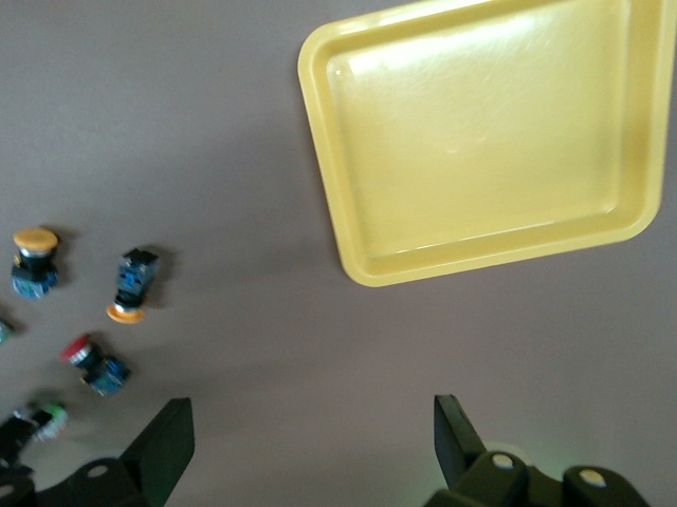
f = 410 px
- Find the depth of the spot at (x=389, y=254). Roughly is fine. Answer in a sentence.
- The spot at (x=389, y=254) lies at roughly 468 mm from the camera.
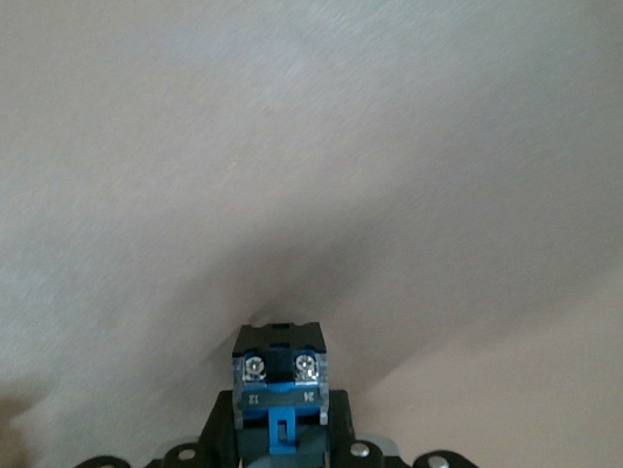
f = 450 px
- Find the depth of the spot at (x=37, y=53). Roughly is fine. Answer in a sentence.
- The spot at (x=37, y=53) lies at roughly 148 mm from the camera.
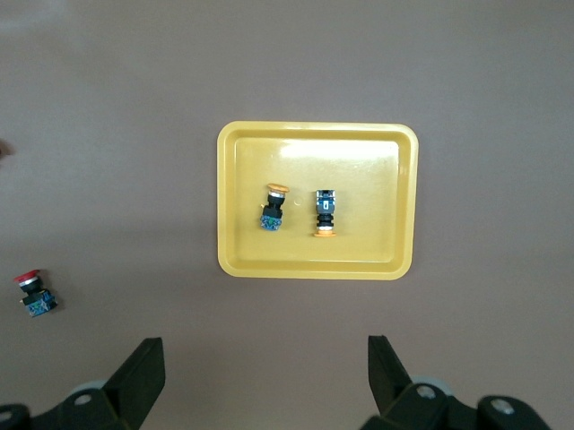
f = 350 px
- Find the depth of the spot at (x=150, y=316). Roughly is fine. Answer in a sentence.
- The spot at (x=150, y=316) lies at roughly 641 mm from the camera.
